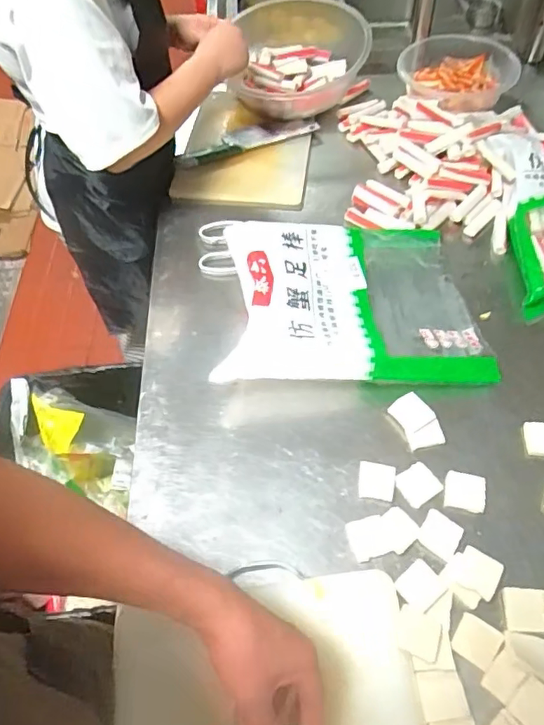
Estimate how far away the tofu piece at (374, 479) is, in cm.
66.0
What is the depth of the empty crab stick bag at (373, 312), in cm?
77.1
